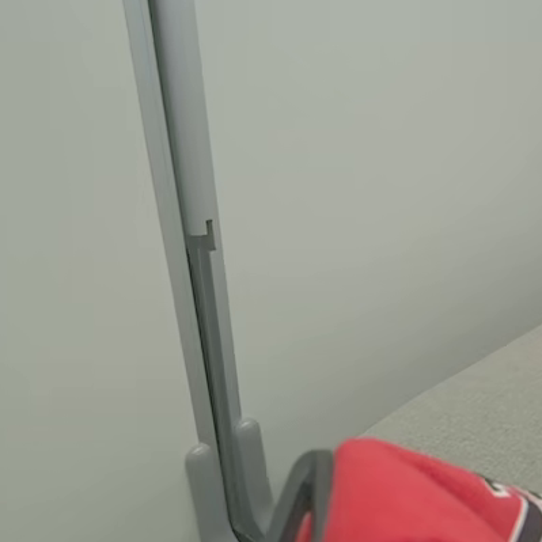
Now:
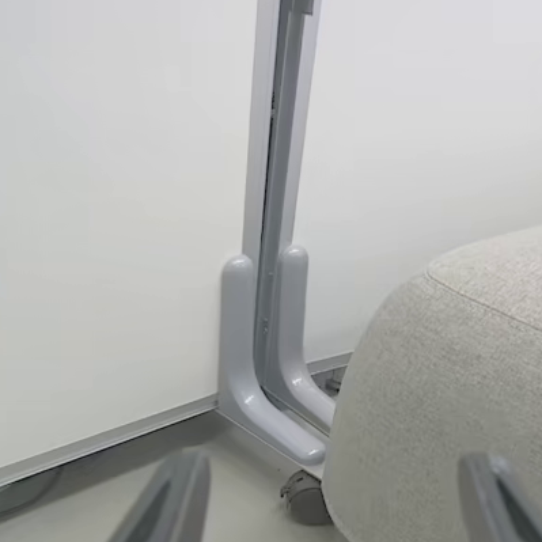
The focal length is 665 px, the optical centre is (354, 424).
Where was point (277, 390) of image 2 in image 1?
[253, 534]
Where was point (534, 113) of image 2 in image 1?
[439, 240]
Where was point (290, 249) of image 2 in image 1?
[241, 423]
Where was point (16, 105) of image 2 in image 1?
out of view
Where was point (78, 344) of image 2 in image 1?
out of view
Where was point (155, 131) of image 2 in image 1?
[103, 381]
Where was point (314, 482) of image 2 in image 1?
out of view
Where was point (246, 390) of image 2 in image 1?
out of view
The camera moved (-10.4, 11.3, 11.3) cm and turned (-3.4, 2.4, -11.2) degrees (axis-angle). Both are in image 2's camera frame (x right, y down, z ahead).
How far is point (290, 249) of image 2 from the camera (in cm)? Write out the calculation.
Match in image 1: (241, 423)
Lens distortion: small
Corrected for the turn = (241, 423) rotated by (3.4, -2.4, 11.2) degrees = (218, 359)
Shift in y = 359 - 249 = 110 px
Pixels from centre = 359 - 424 = -65 px
Depth = (focal length * move down - pixels from centre * move ahead) / shift = (665 * 11.3 - (-65) * 11.3) / 110 = (7514.5 - (-734.5)) / 110 = 8249 / 110 = 75.0 cm
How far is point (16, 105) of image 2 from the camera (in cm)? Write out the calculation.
Match in image 1: out of view, so can't triangulate
Estimated depth ≈ 47.7 cm
